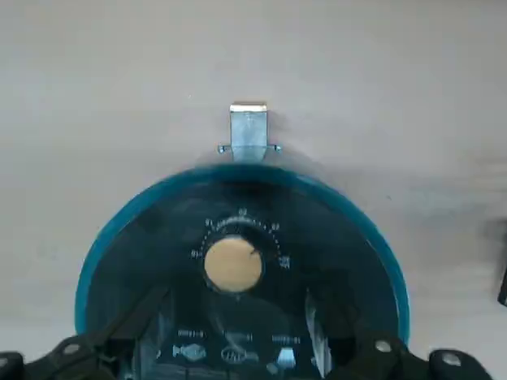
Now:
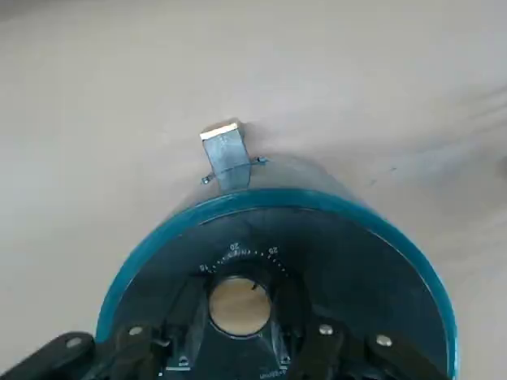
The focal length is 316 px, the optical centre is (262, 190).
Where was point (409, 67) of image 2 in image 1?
[435, 108]
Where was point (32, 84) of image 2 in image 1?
[79, 7]
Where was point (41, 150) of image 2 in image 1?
[68, 73]
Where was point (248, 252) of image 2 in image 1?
[253, 220]
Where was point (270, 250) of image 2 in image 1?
[273, 225]
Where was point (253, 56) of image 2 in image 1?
[297, 50]
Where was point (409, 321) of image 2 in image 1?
[370, 326]
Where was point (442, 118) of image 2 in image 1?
[449, 164]
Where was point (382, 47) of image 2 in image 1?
[417, 82]
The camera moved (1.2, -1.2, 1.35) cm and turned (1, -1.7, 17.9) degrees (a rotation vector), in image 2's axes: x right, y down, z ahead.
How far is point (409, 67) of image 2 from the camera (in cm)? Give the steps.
In image 1: (435, 108)
Lens distortion: small
Without the rotation = (435, 108) rotated by (-1, 1.7, -17.9) degrees = (413, 62)
Parallax in y = 62 - 67 = -5 px, too small to triangulate
Estimated depth ≈ 39.8 cm
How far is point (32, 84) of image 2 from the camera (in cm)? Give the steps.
In image 1: (79, 7)
Lens distortion: small
Without the rotation = (79, 7) rotated by (-1, 1.7, -17.9) degrees = (48, 79)
Parallax in x = 48 - 32 = 16 px
Pixels from centre = 48 - 262 = -214 px
Depth = (focal length · move right - pixels from centre · move ahead) / parallax = (316 · 1.2 - (-214) · 1.35) / 16 = (379.2 - (-288.9)) / 16 = 668.1 / 16 = 41.8 cm
